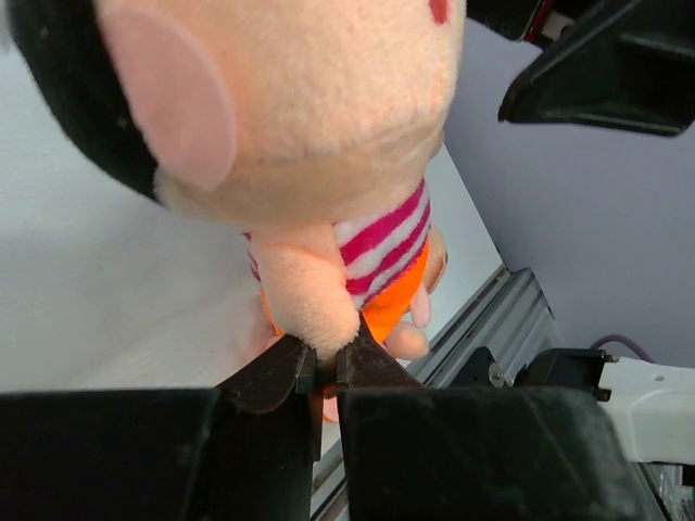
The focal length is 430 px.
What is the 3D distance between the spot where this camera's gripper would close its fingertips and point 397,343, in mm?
142

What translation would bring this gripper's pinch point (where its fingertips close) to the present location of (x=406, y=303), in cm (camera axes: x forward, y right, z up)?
(1.1, 2.7, 0.2)

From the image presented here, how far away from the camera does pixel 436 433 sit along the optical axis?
0.104 feet

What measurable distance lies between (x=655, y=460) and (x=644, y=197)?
13.74 inches

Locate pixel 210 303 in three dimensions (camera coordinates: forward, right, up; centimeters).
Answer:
(29.1, -9.6, -2.5)

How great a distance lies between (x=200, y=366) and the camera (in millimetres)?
275

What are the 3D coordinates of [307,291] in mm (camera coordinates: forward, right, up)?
(106, -11, -6)

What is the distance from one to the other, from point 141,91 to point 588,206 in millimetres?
594

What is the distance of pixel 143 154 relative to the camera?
8.8 cm

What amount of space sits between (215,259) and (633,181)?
50.0cm

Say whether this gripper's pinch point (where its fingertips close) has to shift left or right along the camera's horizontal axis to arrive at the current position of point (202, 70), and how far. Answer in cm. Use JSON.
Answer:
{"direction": "left", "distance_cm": 2.0}

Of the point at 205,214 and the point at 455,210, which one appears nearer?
the point at 205,214

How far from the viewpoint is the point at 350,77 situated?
0.078m

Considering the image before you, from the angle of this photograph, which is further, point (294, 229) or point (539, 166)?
point (539, 166)

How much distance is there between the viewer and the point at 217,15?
7.1 cm

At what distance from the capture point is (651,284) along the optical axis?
1.792ft

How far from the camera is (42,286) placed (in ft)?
0.753

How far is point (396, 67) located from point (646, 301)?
2.024ft

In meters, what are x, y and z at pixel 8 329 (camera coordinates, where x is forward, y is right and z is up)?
(0.215, -0.175, -0.032)

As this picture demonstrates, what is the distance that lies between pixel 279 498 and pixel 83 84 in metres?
0.083

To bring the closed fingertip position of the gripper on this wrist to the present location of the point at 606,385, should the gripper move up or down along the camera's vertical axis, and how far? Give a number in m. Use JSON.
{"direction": "down", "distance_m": 0.073}

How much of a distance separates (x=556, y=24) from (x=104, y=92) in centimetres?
17.5

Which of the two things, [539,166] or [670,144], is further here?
[539,166]

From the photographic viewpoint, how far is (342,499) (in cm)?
32.2

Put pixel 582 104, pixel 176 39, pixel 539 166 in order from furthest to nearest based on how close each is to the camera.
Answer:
pixel 539 166 → pixel 582 104 → pixel 176 39

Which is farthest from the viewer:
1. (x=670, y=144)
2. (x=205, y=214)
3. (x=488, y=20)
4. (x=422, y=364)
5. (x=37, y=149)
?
(x=670, y=144)

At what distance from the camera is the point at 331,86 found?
0.254ft
